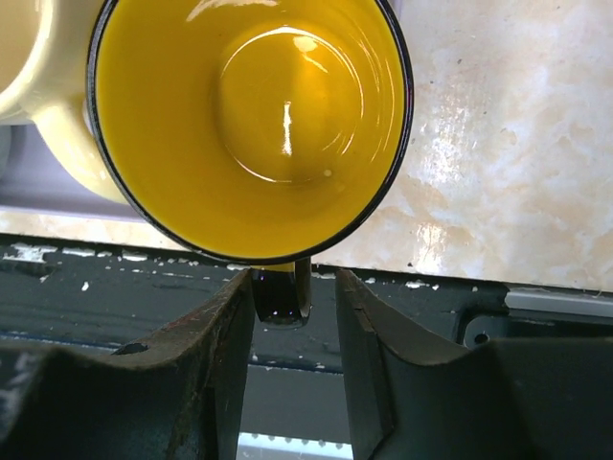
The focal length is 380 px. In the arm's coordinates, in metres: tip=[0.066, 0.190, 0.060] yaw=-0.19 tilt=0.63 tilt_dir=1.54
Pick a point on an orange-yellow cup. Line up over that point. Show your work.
Orange-yellow cup: at (251, 116)
Going straight down, the gripper lands at: (296, 283)
Error right in the picture ≈ -0.025 m
Error up in the picture ≈ 0.065 m
Picture right, in the arm's axes = (cos(yaw), sin(yaw)) = (cos(-0.19), sin(-0.19)) = (0.982, -0.189)
Picture up, in the arm's axes = (-sin(yaw), cos(yaw)) = (0.189, 0.982)
Move = error right * picture right + error up * picture up = -0.025 * (0.982, -0.189) + 0.065 * (0.189, 0.982) = (-0.012, 0.069) m
New position = tip + move = (0.066, 0.190) + (-0.012, 0.069) = (0.054, 0.259) m
Distance to move = sqrt((-0.012)^2 + 0.069^2) = 0.070 m
Lined up already (within 0.02 m)? 0.070 >= 0.02, so no
